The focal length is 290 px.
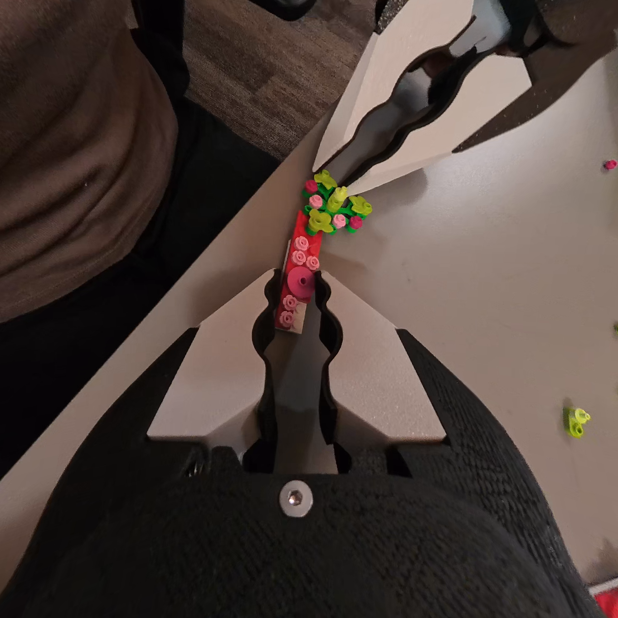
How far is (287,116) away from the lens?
1.11 meters

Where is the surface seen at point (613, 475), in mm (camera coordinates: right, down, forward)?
(173, 94, 175)

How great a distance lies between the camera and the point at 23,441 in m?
0.23

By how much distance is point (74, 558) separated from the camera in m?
0.04

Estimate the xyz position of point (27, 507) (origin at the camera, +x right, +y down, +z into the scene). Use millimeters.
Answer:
(-109, 76, 109)

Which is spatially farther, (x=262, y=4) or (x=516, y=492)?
(x=262, y=4)

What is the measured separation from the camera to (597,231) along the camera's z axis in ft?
0.73

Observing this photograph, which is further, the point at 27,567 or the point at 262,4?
the point at 262,4

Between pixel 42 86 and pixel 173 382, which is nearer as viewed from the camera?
pixel 173 382

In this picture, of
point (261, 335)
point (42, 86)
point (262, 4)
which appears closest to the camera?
point (261, 335)

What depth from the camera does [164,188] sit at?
254 mm

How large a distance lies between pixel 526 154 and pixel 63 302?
37.6cm

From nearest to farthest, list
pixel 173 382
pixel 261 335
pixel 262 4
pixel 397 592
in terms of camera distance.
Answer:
pixel 397 592 < pixel 173 382 < pixel 261 335 < pixel 262 4

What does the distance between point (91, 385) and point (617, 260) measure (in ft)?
1.12

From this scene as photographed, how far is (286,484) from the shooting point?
5.3 cm

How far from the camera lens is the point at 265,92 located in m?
1.11

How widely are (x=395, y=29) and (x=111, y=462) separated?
185 millimetres

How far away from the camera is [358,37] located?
129.8 cm

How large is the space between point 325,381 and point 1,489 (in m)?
0.14

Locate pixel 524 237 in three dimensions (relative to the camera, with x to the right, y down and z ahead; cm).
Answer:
(14.7, -5.0, 20.3)

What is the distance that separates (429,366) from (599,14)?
16.6cm

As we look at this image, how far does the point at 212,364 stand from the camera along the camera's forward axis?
82 mm

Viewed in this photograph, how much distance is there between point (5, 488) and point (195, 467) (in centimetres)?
11.0
